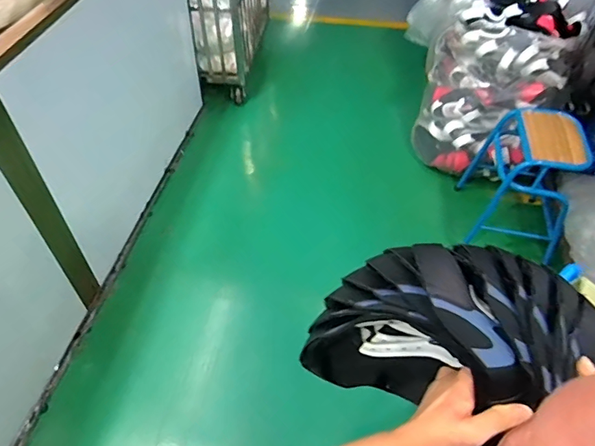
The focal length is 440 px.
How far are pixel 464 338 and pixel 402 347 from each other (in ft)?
0.413

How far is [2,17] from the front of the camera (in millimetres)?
1286

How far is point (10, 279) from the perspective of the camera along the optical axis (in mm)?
1171

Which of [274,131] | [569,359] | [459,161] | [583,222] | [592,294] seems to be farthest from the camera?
[274,131]

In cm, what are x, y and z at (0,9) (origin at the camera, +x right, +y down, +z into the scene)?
(-88.4, -63.6, 127.5)

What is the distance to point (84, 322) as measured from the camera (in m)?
1.507

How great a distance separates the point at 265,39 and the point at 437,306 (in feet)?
8.004

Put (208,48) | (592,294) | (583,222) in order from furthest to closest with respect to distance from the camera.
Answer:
(208,48)
(583,222)
(592,294)

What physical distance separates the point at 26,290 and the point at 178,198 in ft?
2.873

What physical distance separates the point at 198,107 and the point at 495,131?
136.8 cm

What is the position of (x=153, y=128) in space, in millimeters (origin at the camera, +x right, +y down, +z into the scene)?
(-648, -427, 1951)

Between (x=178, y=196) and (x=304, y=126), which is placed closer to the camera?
(x=178, y=196)

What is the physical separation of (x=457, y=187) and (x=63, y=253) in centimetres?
161.4

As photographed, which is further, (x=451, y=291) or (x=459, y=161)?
(x=459, y=161)

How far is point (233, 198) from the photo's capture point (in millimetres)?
2235

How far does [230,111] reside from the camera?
90.65 inches

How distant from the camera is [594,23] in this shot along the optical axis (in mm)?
1723

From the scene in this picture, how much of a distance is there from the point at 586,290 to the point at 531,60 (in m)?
1.056

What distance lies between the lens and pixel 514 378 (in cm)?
42.7

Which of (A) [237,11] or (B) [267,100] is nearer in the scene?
(A) [237,11]

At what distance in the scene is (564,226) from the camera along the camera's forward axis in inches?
65.75

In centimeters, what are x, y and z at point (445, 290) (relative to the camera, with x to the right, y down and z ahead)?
(15.0, 6.8, 45.3)

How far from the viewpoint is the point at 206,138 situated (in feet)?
7.274
